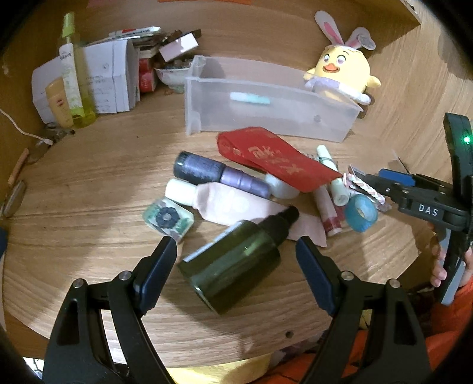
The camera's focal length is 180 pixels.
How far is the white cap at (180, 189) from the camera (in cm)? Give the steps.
Physical span: about 1.9 cm
Opposite edges: (177, 202), (183, 180)
Apparent span = sqrt((183 - 177)^2 + (202 - 180)^2) = 23 px
Depth = focal length * physical span / apparent span = 180 * 1.9 / 23 = 14.9 cm
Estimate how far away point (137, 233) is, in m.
0.13
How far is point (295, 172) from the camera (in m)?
0.13
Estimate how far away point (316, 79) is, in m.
0.31
